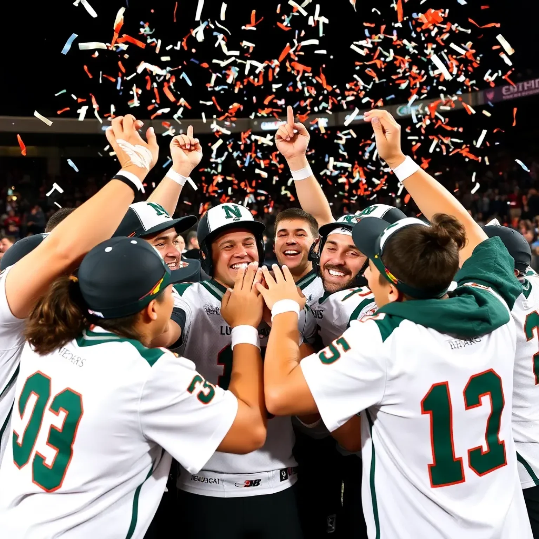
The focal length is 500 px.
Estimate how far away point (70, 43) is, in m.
6.21
